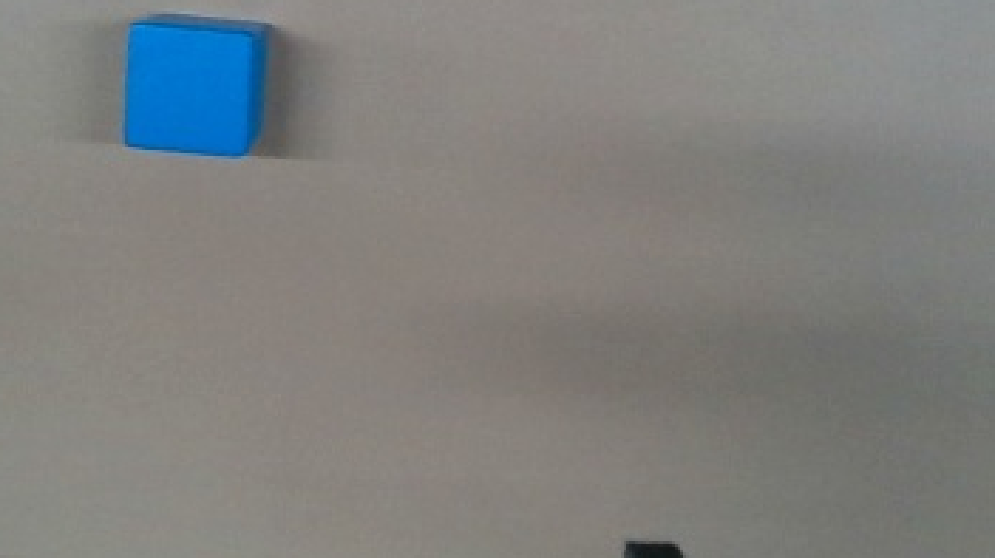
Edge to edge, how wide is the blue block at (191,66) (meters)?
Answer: 0.05m.
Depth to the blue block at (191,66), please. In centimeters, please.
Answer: 42cm.
